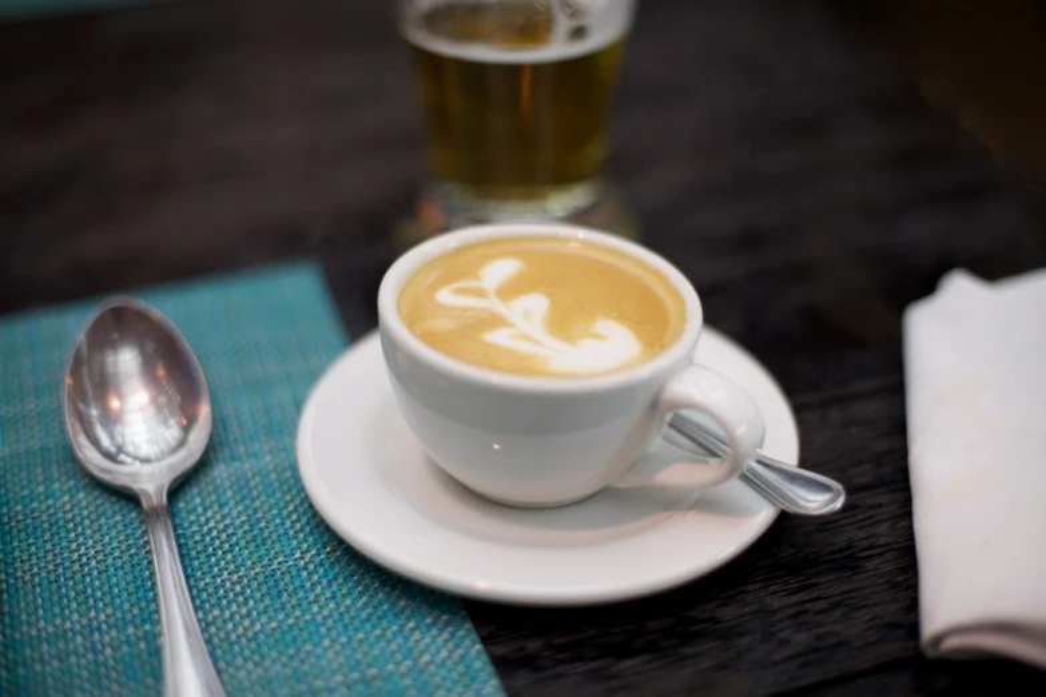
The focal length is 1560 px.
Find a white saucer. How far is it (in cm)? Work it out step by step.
Position in the image: (518, 540)
Endpoints: (302, 480), (767, 524)
Apparent span = √((767 − 302)² + (524 − 480)²) = 467 px
Actual span ≈ 13.3 cm
Depth = focal length × actual span / apparent span = 1560 × 13.3 / 467 = 44.4 cm
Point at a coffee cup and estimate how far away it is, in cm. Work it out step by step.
Position in the image: (549, 359)
Endpoints: (378, 311), (763, 426)
Apparent span = √((763 − 378)² + (426 − 311)²) = 402 px
Actual span ≈ 11.4 cm
Depth = focal length × actual span / apparent span = 1560 × 11.4 / 402 = 44.2 cm
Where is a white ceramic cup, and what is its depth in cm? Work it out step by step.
Position in the image: (555, 410)
Endpoints: (386, 365), (760, 434)
Apparent span = √((760 − 386)² + (434 − 365)²) = 380 px
Actual span ≈ 10.5 cm
Depth = focal length × actual span / apparent span = 1560 × 10.5 / 380 = 43.1 cm
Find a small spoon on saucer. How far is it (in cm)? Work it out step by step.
Position in the image: (766, 473)
Endpoints: (668, 425), (840, 508)
Apparent span = √((840 − 668)² + (508 − 425)²) = 191 px
Actual span ≈ 5.4 cm
Depth = focal length × actual span / apparent span = 1560 × 5.4 / 191 = 44.1 cm
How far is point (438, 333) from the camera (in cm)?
45.0
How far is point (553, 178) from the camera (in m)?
0.61
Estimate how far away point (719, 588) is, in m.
0.44
